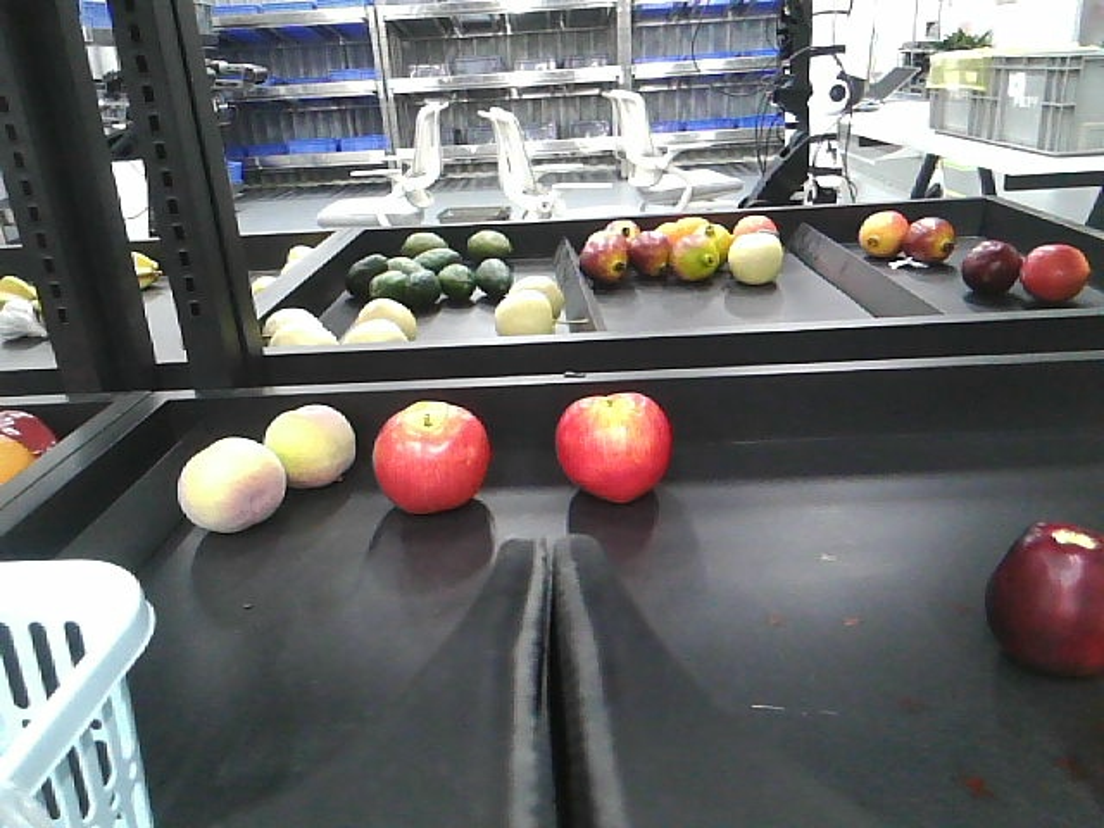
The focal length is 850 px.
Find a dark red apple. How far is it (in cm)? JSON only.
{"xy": [432, 452], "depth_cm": 68.8}
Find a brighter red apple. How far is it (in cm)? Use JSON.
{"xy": [1044, 594], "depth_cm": 47.6}
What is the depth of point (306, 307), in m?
1.230
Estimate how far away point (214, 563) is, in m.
0.677
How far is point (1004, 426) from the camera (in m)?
0.810
